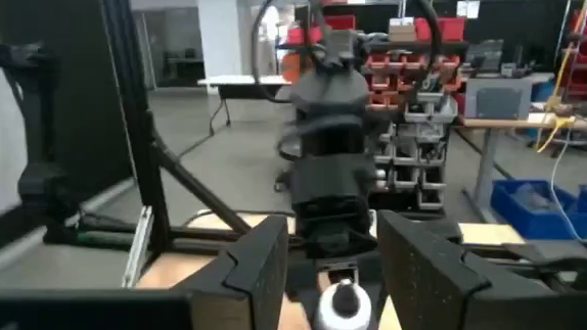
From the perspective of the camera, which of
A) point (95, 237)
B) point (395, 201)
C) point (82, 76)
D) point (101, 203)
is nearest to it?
point (95, 237)

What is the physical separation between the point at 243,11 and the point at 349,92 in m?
5.04

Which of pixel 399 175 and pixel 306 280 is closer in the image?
pixel 306 280

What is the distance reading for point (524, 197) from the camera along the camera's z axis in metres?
2.25

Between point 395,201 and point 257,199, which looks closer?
point 395,201

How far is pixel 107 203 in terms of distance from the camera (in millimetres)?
2799

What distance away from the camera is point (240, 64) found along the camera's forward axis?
5012mm

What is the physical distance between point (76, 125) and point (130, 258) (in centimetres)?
244.5

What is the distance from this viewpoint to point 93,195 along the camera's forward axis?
8.968 ft

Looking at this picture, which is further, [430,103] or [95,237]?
[430,103]

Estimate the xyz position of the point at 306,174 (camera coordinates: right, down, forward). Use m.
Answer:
(0.010, 0.007, 0.251)

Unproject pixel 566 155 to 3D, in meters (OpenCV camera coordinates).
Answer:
(2.674, -0.091, 3.153)

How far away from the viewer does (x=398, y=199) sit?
7.276 ft

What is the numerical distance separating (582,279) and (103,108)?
3.19 meters

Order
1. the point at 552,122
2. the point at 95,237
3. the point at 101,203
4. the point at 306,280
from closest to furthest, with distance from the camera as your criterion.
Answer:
the point at 306,280, the point at 95,237, the point at 552,122, the point at 101,203

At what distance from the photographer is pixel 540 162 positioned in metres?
3.01

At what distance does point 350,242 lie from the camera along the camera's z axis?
246mm

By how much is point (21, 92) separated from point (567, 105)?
264.2cm

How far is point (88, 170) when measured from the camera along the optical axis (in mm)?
2685

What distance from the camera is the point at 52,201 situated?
68.3cm

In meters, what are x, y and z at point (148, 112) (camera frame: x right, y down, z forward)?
(-0.259, -0.093, 0.597)

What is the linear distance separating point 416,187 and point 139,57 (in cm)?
195.1

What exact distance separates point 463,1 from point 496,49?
0.70m
